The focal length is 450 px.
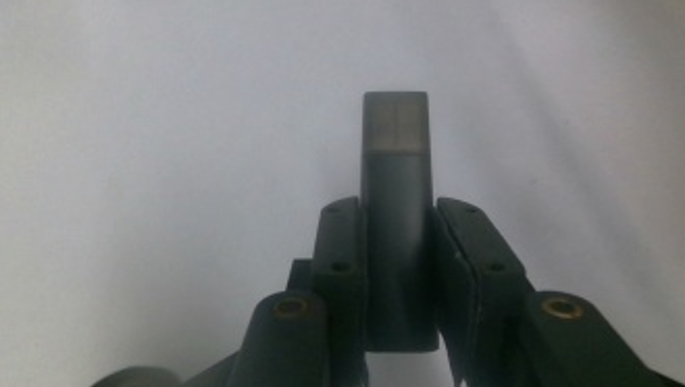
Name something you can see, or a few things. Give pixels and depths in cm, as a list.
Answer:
- small dark grey bar [396,161]: 9.3 cm

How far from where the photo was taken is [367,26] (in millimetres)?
195

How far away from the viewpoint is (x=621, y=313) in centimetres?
14.1

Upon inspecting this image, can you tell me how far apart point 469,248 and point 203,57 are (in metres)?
0.16

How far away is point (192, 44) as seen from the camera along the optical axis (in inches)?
7.95

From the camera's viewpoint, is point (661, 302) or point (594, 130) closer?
point (661, 302)

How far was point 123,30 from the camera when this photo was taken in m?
0.21

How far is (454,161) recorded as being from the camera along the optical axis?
0.17 metres

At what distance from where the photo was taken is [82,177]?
18.3cm

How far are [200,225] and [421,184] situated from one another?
0.338ft

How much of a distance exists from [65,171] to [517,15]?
19.6 centimetres

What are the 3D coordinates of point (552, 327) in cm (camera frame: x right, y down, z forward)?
(2.9, 1.9, 6.1)

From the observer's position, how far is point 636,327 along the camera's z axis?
0.14 metres

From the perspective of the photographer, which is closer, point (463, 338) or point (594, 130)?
point (463, 338)

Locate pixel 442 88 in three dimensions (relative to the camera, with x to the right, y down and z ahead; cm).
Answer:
(4.0, -4.2, 18.0)

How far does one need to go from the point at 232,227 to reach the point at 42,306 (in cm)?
7.3

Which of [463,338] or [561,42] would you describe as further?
[561,42]

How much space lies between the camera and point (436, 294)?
9.1cm
